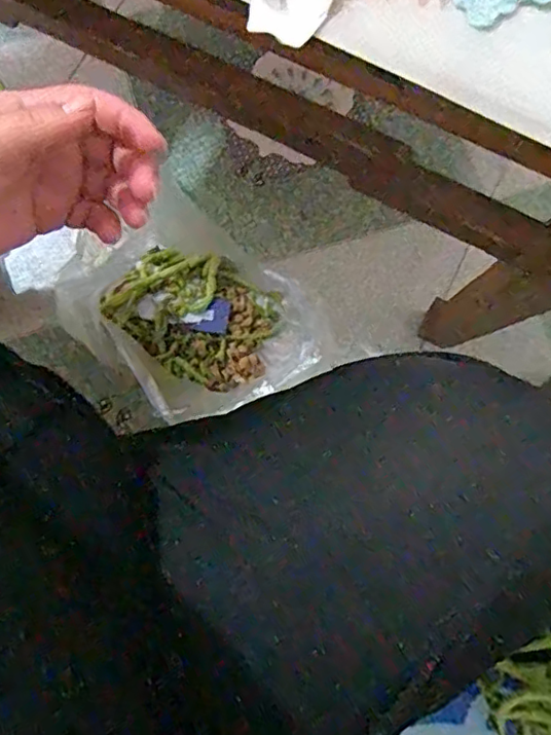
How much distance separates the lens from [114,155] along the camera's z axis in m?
0.27

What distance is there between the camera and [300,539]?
1.397 feet

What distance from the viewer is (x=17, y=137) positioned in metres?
0.23

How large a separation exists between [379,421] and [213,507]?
4.91 inches

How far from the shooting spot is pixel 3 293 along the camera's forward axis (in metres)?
0.72

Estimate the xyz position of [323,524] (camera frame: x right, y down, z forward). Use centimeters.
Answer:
(2.8, 9.7, 42.9)

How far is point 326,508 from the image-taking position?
431 millimetres

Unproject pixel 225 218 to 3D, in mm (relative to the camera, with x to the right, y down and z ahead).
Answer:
(-70, -204, 797)

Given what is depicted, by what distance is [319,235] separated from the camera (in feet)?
2.65

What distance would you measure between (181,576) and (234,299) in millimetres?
425

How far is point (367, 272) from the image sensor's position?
2.635 ft

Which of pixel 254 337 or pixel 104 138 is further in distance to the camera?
pixel 254 337

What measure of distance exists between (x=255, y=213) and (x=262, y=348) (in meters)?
0.18

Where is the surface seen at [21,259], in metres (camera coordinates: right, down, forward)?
(-0.325, -0.140, 0.741)

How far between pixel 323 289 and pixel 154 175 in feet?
1.79

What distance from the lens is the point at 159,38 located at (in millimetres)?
456

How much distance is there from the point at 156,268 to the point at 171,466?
399mm

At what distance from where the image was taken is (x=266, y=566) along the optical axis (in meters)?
0.42

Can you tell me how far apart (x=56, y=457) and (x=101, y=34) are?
324mm
